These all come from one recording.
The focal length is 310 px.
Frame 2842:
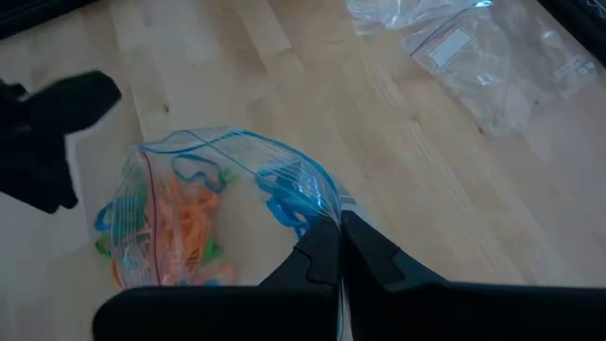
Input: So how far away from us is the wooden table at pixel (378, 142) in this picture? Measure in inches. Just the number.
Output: 13.2
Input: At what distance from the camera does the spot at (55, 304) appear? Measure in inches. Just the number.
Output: 12.5
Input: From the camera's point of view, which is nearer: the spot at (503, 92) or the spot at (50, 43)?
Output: spot at (503, 92)
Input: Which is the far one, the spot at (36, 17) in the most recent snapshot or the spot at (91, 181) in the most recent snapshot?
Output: spot at (36, 17) in the most recent snapshot
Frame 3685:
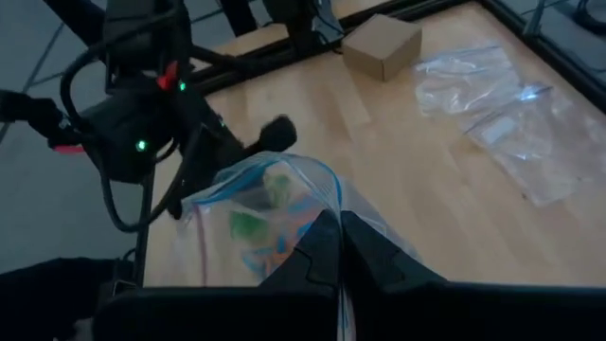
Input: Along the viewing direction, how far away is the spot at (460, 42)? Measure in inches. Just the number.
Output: 22.5
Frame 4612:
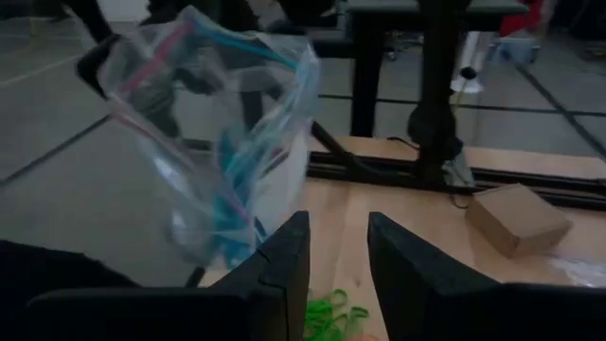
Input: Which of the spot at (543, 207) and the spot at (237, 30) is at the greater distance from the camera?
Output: spot at (543, 207)
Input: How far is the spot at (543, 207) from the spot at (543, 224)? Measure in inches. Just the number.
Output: 1.6
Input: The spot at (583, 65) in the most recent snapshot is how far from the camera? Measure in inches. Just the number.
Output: 120.8
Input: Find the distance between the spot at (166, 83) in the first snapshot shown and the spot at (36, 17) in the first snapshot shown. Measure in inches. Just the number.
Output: 10.0
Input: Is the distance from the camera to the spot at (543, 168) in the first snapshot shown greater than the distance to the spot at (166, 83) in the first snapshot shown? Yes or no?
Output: no
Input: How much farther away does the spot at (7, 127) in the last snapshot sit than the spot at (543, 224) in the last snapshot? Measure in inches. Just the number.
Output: 72.9
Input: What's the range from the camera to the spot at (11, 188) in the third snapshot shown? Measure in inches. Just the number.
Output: 69.0
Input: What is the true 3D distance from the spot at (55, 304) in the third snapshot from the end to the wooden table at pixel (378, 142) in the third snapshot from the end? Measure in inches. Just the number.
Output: 15.0
